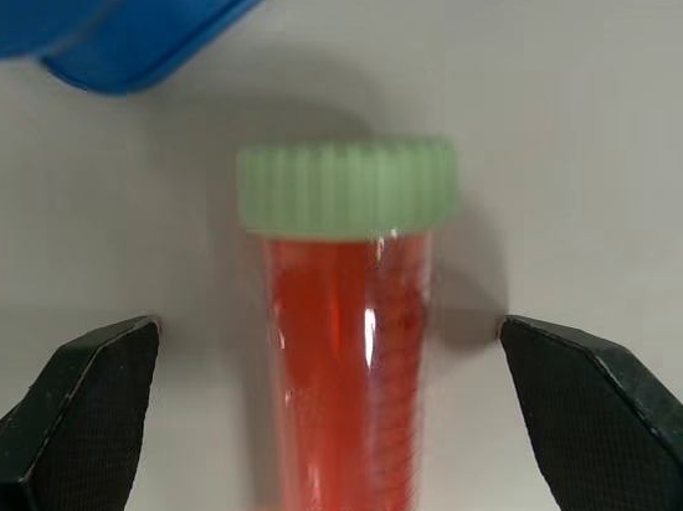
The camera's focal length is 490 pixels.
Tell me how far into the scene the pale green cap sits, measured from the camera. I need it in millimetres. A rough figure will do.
approx. 73mm
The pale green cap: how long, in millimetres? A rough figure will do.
approx. 39mm
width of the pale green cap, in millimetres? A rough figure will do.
approx. 14mm
